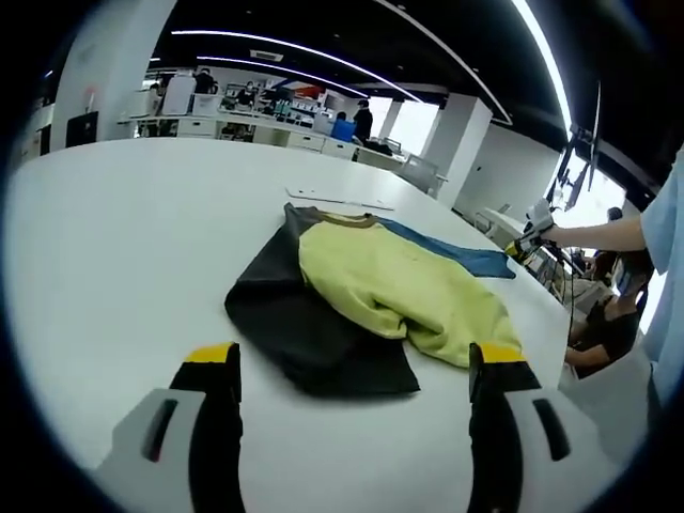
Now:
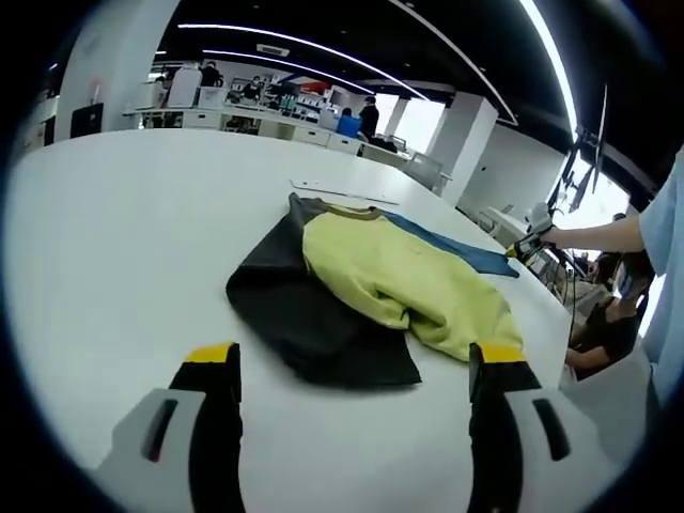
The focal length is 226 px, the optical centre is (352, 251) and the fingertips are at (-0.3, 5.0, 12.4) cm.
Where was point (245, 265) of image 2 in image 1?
[243, 280]
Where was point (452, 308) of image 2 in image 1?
[449, 314]
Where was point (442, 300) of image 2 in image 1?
[439, 309]
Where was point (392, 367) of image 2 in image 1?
[391, 375]
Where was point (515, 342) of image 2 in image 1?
[514, 345]
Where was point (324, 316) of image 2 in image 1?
[322, 330]
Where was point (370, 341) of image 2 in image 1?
[368, 353]
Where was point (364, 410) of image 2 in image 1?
[364, 419]
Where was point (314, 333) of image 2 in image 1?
[312, 347]
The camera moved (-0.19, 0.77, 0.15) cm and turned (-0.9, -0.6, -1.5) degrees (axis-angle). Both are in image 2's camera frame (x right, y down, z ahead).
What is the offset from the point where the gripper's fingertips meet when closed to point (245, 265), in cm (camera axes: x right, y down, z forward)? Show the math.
Same point in image 1: (243, 280)
Lens distortion: small
Corrected for the turn = (243, 280) rotated by (0.9, 0.6, 1.5) degrees = (245, 273)
Disparity in y = 273 - 265 = 8 px, too small to triangulate
Estimated depth ≈ 19.4 cm
Right of the camera ≈ -10.0 cm
Down from the camera ≈ 1.4 cm
From the fingertips = (right, down, depth) - fingertips = (-10.0, 1.4, 19.4) - (-0.3, 5.0, 12.4) = (-9.7, -3.6, 7.0) cm
Is that point where the fingertips would close? no
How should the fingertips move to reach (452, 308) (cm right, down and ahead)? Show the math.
Same point in image 1: (449, 314)
Lens distortion: small
Corrected for the turn = (449, 314) rotated by (0.9, 0.6, 1.5) degrees = (450, 313)
Disparity in y = 313 - 308 = 5 px, too small to triangulate
Estimated depth ≈ 25.1 cm
Right of the camera ≈ 12.3 cm
Down from the camera ≈ 7.0 cm
From the fingertips = (right, down, depth) - fingertips = (12.3, 7.0, 25.1) - (-0.3, 5.0, 12.4) = (12.6, 2.0, 12.7) cm
Is that point where the fingertips would close? no
